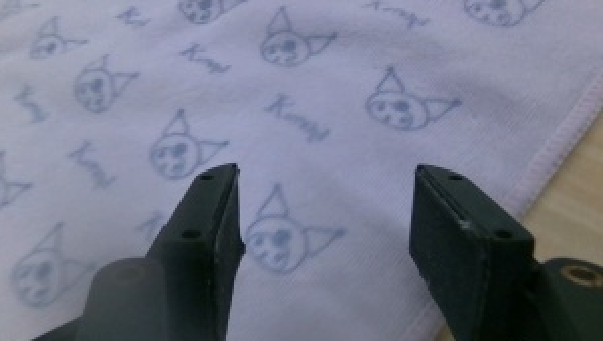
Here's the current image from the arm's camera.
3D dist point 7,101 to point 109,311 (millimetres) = 185
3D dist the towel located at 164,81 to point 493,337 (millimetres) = 155
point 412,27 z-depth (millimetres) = 169
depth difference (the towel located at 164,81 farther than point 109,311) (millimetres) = 123
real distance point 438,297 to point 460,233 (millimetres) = 18
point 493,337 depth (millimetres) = 75
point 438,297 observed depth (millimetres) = 88
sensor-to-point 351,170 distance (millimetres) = 143
